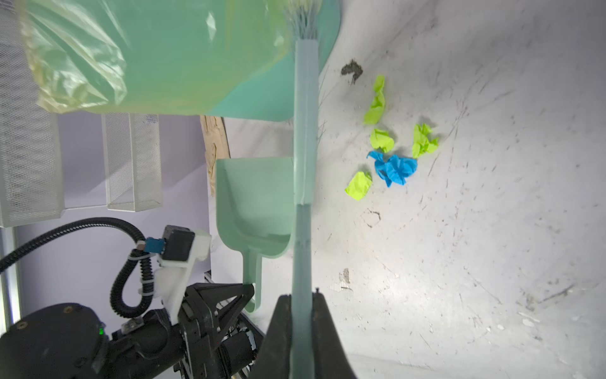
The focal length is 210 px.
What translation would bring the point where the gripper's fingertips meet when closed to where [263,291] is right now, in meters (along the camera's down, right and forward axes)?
(0.160, -0.074, 0.347)

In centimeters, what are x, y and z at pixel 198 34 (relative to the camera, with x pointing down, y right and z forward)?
(-10.4, -7.6, 16.0)

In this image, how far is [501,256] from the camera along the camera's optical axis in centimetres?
17.0

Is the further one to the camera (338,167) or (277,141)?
(277,141)

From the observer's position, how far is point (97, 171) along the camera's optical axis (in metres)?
0.518

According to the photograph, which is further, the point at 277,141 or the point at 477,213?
the point at 277,141

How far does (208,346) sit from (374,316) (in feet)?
0.622

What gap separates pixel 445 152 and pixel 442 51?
85 mm

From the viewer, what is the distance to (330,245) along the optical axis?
30.0 centimetres

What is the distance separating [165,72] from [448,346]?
0.334 m

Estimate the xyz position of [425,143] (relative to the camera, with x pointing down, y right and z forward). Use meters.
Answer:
(-0.035, 0.119, 0.201)

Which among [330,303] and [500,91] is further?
[330,303]

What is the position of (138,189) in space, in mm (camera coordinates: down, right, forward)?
(12, -341, 452)

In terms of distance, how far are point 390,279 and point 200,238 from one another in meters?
0.221

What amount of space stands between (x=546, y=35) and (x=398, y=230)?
0.178 m

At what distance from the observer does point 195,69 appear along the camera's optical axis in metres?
0.178

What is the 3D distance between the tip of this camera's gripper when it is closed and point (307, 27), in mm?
116

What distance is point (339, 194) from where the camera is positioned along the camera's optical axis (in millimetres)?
285

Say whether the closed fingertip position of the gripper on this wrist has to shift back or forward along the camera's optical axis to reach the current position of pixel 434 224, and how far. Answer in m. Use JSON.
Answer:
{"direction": "forward", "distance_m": 0.109}

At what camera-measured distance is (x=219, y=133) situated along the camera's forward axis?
0.546 metres

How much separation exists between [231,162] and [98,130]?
42.9 cm

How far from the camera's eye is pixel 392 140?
22.4cm

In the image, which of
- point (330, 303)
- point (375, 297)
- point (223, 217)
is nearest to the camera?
point (375, 297)

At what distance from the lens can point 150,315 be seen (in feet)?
0.767

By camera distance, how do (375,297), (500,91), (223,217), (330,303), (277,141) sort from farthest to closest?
(277,141) → (223,217) → (330,303) → (375,297) → (500,91)

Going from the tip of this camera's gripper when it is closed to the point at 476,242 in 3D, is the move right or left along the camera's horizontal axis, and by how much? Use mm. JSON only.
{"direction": "right", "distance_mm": 152}

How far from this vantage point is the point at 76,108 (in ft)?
0.539
